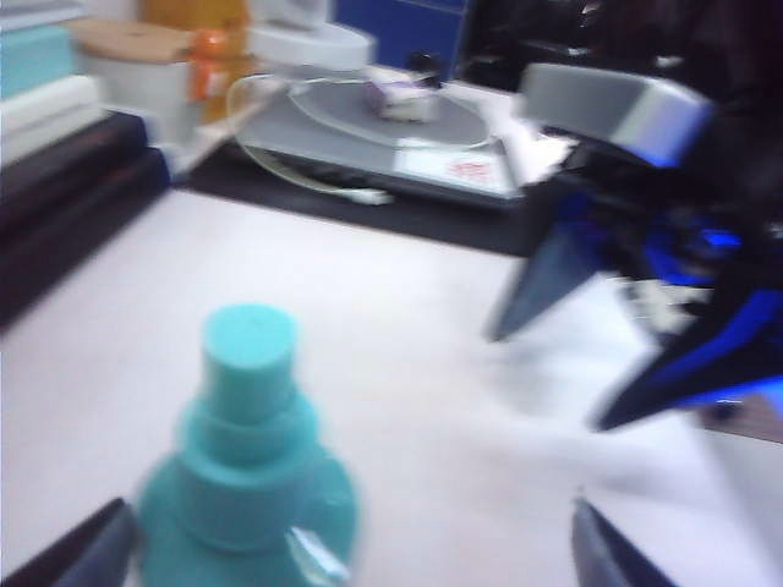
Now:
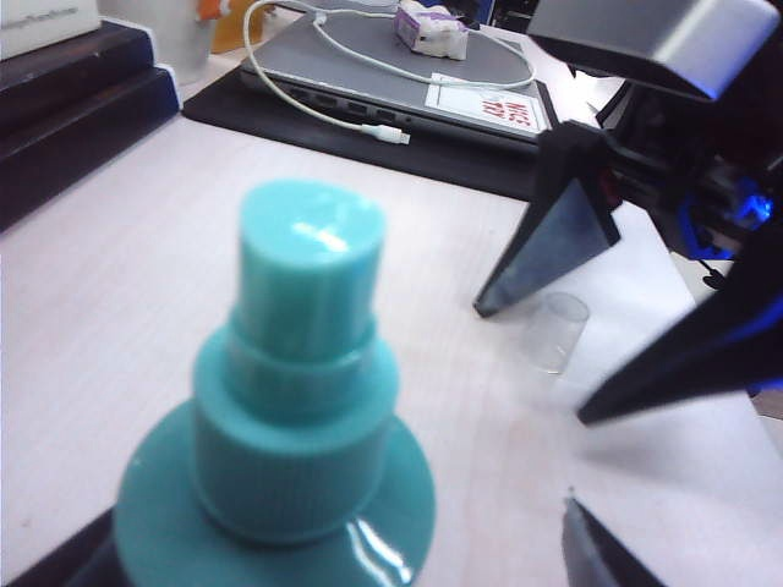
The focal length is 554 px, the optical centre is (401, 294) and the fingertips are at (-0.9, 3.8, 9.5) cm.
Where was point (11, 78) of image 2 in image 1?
[30, 173]
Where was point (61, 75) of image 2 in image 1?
[70, 165]
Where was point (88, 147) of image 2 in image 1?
[97, 224]
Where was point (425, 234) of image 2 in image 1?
[405, 286]
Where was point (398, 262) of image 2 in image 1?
[389, 310]
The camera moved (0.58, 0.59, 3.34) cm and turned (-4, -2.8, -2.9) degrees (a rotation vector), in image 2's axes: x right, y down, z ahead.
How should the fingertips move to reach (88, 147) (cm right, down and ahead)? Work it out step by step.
Match in image 1: (97, 224)
Lens distortion: small
Without the rotation = (97, 224) rotated by (4, 2.8, 2.9) degrees = (133, 172)
Parallax in x = 133 − 88 = 45 px
Pixels from centre = 133 − 401 = -268 px
Depth = (focal length × move right − pixels from centre × move ahead) ÷ parallax = (554 × 0.58 − (-268) × 3.34) ÷ 45 = (321.32 − (-895.12)) ÷ 45 = 1216.44 ÷ 45 = 27.0 cm
Right of the camera = (x − centre x) × depth ÷ focal length = (88 − 401) × 27.0 ÷ 554 = -15.3 cm
Down from the camera = (y − centre y) × depth ÷ focal length = (147 − 294) × 27.0 ÷ 554 = -7.2 cm
From the fingertips = (right, down, depth) − fingertips = (-15.3, -7.2, 27.0) − (-0.9, 3.8, 9.5) = (-14.4, -11.0, 17.5) cm
Would the fingertips close on that exact spot? no
